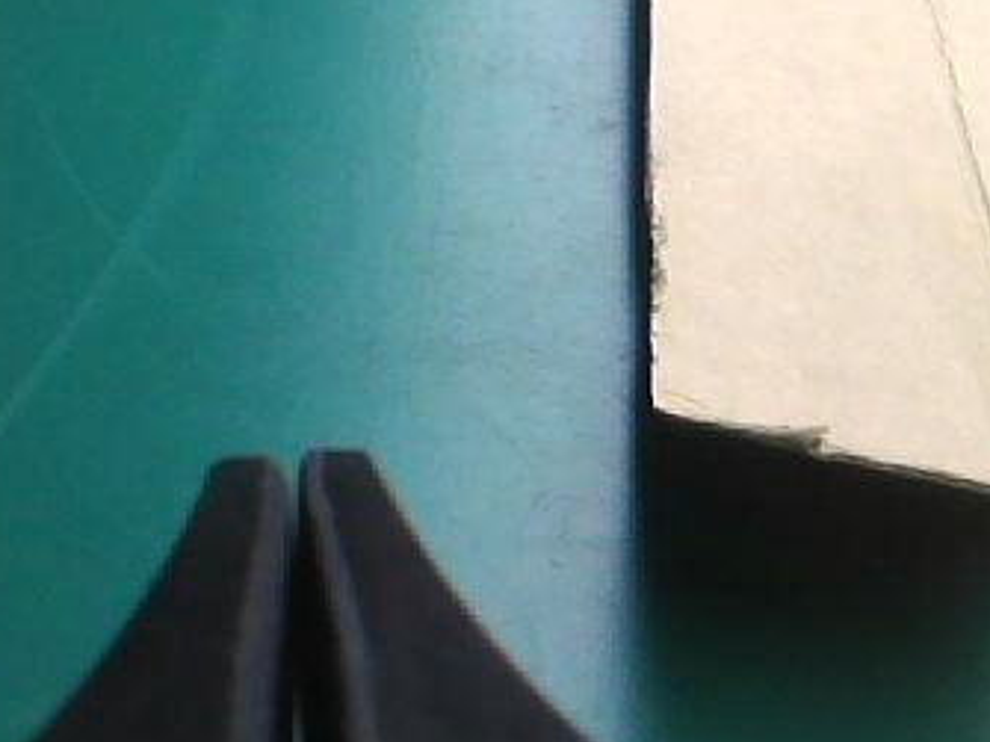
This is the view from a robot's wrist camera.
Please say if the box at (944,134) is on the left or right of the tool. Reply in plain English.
Right, I think.
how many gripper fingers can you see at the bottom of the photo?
two fingers
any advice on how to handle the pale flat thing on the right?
grip it gently away from the frayed edge so it doesn't tear or fray any further.
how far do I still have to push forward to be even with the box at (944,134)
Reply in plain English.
306 mm forward.
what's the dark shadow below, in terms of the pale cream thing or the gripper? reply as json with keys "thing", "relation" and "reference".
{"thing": "dark shadow", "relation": "under", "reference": "pale cream thing"}
